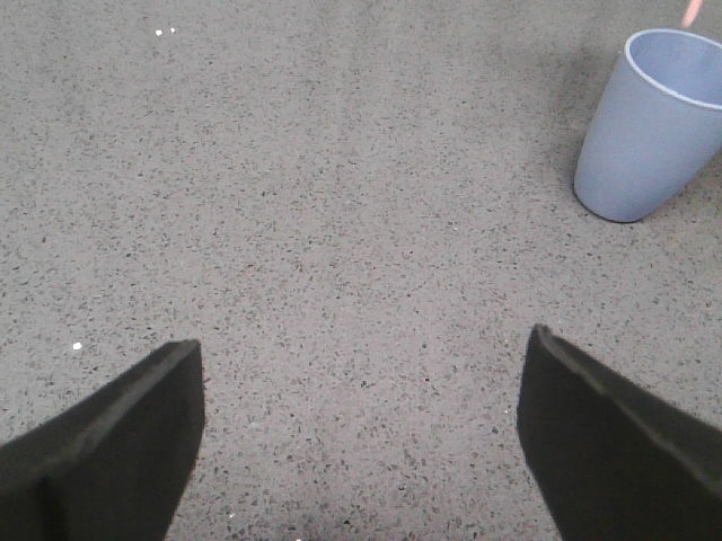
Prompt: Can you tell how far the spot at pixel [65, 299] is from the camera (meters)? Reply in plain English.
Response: In camera coordinates, the spot at pixel [65, 299] has a depth of 0.295 m.

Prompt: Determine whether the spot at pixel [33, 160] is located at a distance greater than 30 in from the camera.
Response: No.

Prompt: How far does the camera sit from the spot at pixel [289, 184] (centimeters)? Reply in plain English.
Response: The depth of the spot at pixel [289, 184] is 36.7 cm.

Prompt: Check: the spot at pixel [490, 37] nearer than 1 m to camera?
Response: Yes.

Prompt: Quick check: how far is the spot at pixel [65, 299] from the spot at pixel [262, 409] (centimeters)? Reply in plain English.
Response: Straight-line distance, the spot at pixel [65, 299] to the spot at pixel [262, 409]: 12.3 cm.

